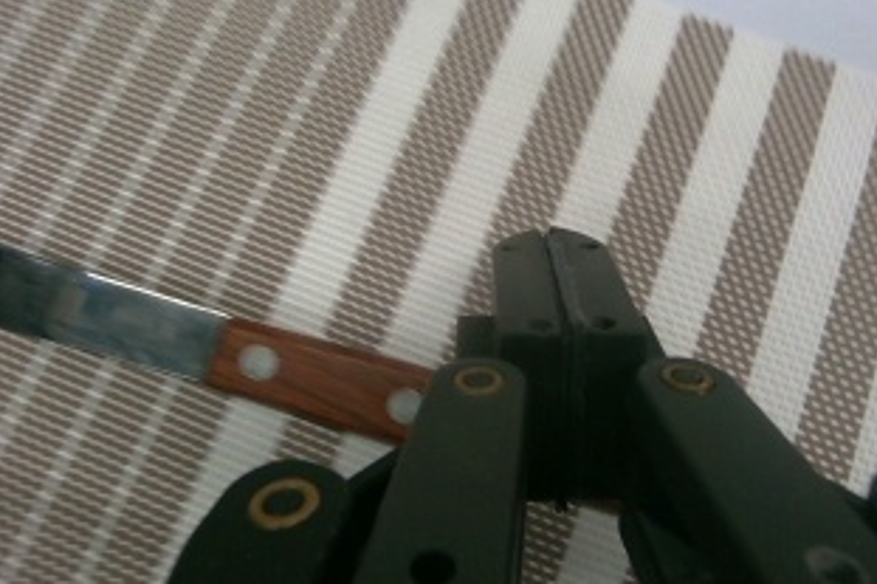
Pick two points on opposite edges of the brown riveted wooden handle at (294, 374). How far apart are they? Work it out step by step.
Actual span ≈ 3.1 cm
Opposite edges: (219, 353), (388, 400)
Span in pixels = √((388 − 219)² + (400 − 353)²) = 175 px
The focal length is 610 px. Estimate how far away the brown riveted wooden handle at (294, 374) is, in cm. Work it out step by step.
Depth = focal length × actual span ÷ span in pixels = 610 × 3.1 ÷ 175 = 10.8 cm
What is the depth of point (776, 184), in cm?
12.4
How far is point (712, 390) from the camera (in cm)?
7.0
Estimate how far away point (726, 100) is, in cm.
12.8
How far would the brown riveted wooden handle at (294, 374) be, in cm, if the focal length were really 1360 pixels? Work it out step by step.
Depth = focal length × actual span ÷ span in pixels = 1360 × 3.1 ÷ 175 = 24.1 cm
